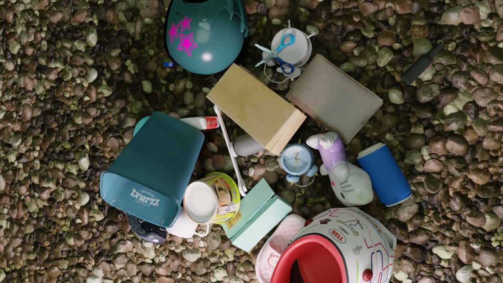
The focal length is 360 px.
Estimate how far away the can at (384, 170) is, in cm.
89.6
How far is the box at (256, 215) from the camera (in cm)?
100.9
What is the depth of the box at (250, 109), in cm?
93.3
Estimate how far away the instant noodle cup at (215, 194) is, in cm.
98.9
